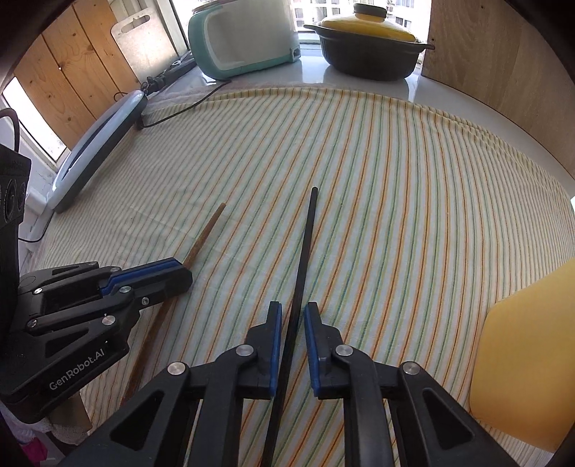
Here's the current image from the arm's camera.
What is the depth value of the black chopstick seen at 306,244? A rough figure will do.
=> 14 centimeters
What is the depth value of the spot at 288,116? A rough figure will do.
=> 20 centimeters
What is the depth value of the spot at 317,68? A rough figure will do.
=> 26 centimeters
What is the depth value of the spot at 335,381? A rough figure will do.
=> 7 centimeters
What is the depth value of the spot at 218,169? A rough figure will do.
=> 18 centimeters
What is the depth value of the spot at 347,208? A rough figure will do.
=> 15 centimeters
